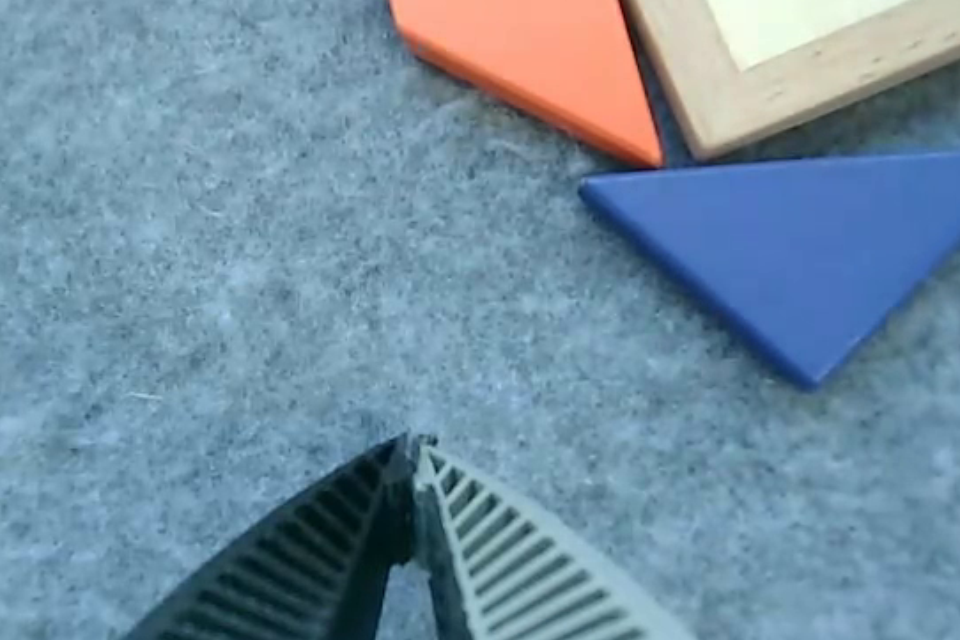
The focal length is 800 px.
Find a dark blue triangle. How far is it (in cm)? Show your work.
Location: (819, 256)
Opposite edges: (795, 160), (810, 387)
Size in the image = √((810 - 795)² + (387 - 160)²) = 227 px
Real size ≈ 3.4 cm
Distance = focal length × real size / size in the image = 800 × 3.4 / 227 = 12.0 cm
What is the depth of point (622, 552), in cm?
13.0
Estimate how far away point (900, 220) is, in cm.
11.8
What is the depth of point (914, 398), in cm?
12.4
